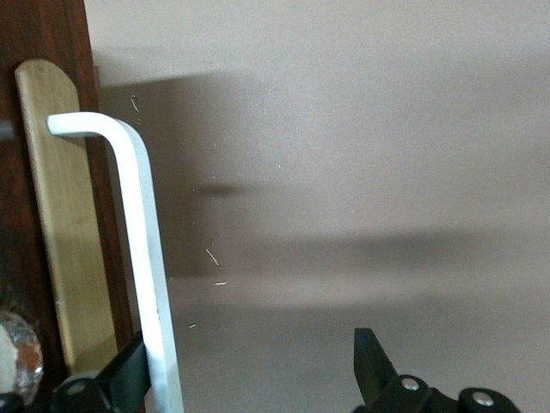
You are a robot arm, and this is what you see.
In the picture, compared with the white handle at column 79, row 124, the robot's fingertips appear lower.
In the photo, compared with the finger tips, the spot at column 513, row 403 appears lower.
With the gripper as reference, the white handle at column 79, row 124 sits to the left.
